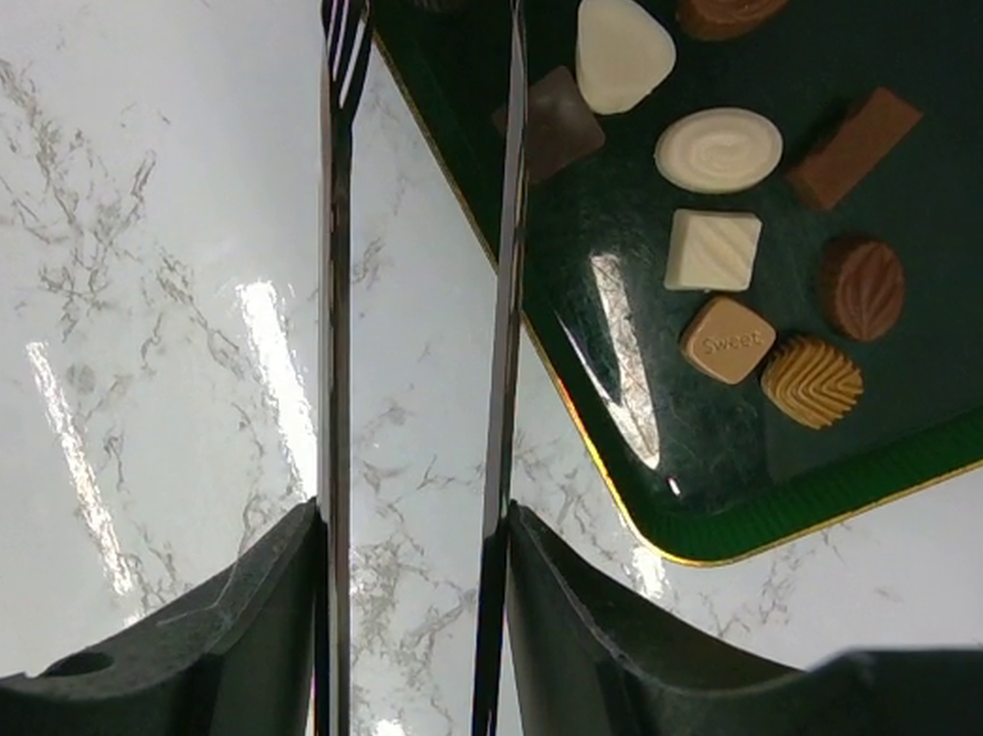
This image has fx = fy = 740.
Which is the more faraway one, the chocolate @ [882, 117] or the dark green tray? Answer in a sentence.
For the chocolate @ [882, 117] versus the dark green tray, the deeper object is the dark green tray.
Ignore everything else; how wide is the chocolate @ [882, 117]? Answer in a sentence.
The breadth of the chocolate @ [882, 117] is about 1.6 centimeters.
